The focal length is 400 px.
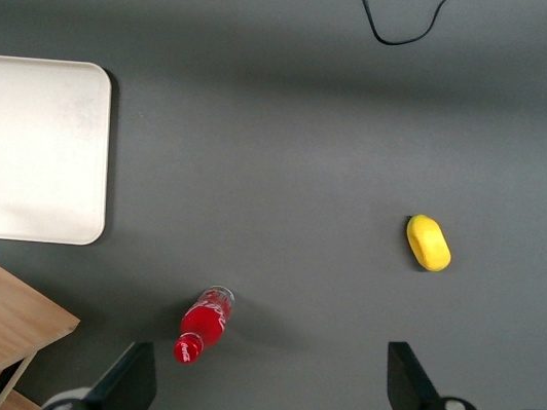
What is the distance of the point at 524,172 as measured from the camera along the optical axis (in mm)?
593

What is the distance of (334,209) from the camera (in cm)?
60.2

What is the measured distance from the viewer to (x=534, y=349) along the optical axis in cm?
60.2

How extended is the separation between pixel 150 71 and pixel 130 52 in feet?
0.134

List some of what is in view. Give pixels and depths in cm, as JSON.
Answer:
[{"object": "cream tray", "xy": [30, 147], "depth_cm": 61.2}, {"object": "red bottle", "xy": [206, 322], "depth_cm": 48.2}]

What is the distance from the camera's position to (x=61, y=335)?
0.424 meters

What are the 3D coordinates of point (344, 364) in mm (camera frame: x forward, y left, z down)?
(610, -112, 250)

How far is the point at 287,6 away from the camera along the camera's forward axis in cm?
59.5

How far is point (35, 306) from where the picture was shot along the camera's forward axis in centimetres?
42.8

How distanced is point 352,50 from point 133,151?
1.191 ft

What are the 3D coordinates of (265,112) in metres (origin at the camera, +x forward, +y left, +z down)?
(0.601, 0.011, -0.139)

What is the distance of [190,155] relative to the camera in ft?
1.988

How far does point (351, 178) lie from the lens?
60.0cm

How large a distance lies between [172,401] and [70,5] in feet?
2.041

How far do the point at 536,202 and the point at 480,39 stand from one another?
26.6cm
